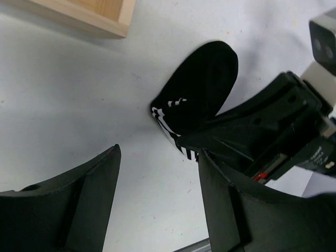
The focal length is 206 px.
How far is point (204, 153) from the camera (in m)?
0.13
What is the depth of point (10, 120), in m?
0.14
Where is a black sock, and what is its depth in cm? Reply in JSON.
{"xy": [202, 84], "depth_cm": 21.3}
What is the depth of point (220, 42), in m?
0.21
